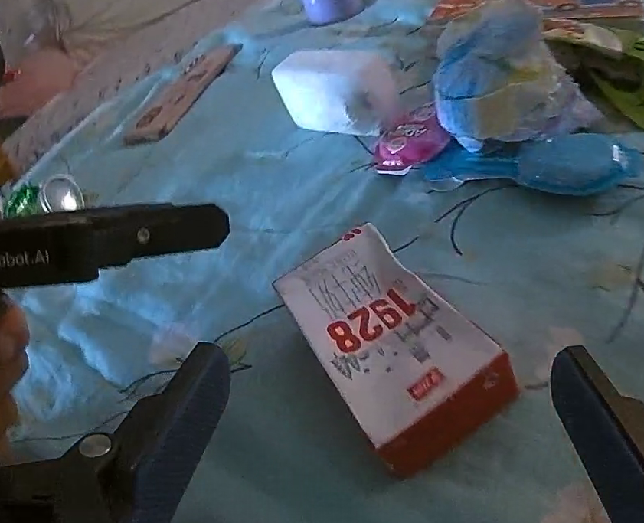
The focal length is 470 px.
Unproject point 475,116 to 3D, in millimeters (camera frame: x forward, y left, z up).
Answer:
(200, -70, 66)

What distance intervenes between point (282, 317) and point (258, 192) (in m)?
0.10

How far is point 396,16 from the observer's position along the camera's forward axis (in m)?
0.40

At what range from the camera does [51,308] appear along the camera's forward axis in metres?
0.30

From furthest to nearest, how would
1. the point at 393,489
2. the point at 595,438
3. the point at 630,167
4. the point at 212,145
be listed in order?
the point at 212,145, the point at 630,167, the point at 393,489, the point at 595,438

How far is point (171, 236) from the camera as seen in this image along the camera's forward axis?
175 mm

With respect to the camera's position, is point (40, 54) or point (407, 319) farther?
point (40, 54)

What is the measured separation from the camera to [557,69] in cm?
19.1

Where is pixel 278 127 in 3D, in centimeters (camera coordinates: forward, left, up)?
(33.9, 3.4, 9.8)

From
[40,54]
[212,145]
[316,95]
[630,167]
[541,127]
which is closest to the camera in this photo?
[630,167]

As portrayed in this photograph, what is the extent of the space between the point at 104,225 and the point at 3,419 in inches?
4.79

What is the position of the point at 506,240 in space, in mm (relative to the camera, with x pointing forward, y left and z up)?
(189, -78, 8)

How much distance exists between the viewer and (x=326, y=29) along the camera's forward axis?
1.428 ft

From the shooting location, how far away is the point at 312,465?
0.15 metres

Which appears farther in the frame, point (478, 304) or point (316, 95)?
point (316, 95)

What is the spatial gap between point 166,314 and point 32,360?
118mm

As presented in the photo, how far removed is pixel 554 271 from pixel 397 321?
0.228ft

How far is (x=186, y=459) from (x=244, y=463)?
0.08m

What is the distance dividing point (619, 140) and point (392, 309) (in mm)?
149

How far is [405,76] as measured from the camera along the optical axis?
1.028 ft

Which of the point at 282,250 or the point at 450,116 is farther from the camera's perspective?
the point at 282,250

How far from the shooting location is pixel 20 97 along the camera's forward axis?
4.700 ft

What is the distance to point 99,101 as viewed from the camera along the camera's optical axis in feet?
4.08
